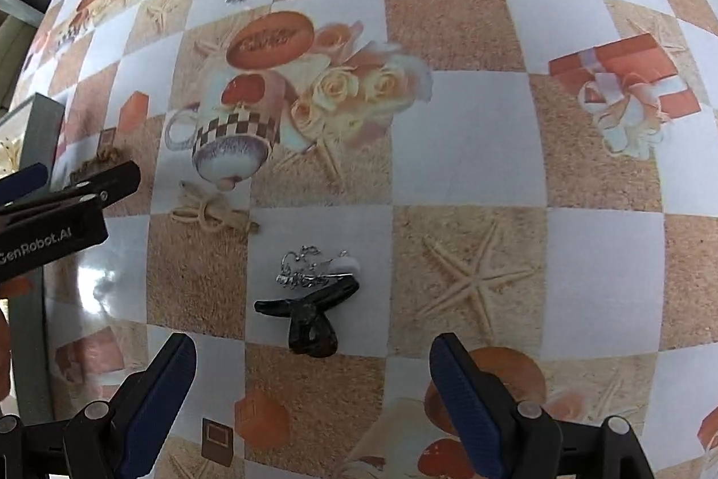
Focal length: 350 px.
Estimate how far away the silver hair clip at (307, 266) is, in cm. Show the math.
Physical span ≈ 3.5 cm
Endpoints: (280, 268), (358, 265)
Apparent span = √((358 − 280)² + (268 − 265)²) = 78 px
Depth = focal length × physical span / apparent span = 350 × 3.5 / 78 = 15.7 cm
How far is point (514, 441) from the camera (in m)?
0.06
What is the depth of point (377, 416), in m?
0.14
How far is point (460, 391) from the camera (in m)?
0.09
